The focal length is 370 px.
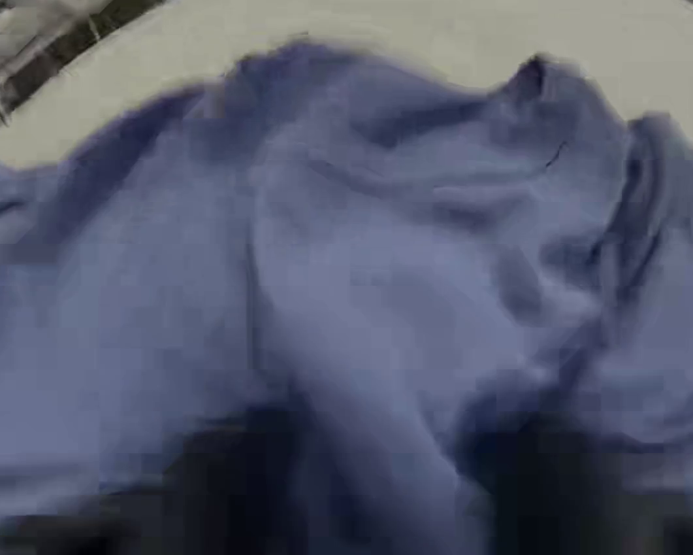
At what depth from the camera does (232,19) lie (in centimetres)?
32.8

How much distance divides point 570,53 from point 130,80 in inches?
15.33

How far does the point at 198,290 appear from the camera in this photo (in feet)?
0.544

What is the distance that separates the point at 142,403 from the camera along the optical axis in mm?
144

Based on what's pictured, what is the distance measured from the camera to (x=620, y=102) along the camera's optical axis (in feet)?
0.595

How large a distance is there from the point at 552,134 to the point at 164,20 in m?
0.501

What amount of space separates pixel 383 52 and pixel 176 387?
0.246m

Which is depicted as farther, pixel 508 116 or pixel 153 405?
pixel 508 116

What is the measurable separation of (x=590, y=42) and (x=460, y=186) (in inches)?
9.24

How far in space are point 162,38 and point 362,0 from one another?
23.1 cm

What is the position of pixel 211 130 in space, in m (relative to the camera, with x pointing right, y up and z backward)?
(-0.085, 0.088, -0.208)

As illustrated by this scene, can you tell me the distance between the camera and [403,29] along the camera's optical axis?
0.256 m

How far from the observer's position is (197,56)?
0.279 m

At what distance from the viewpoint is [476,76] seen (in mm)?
204

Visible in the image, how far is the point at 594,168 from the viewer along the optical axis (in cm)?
16.0

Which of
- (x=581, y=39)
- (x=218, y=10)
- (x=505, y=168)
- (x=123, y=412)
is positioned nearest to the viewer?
(x=123, y=412)

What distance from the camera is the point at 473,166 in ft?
0.562

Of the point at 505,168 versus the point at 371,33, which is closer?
the point at 505,168

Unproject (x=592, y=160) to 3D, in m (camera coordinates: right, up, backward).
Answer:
(0.131, 0.061, -0.162)

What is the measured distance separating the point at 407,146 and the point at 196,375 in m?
0.148

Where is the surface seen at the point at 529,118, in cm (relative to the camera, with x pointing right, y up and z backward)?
(10.1, 8.9, -17.8)

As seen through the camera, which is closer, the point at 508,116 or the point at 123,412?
the point at 123,412

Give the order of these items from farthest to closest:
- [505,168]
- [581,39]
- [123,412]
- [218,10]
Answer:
[218,10] → [581,39] → [505,168] → [123,412]
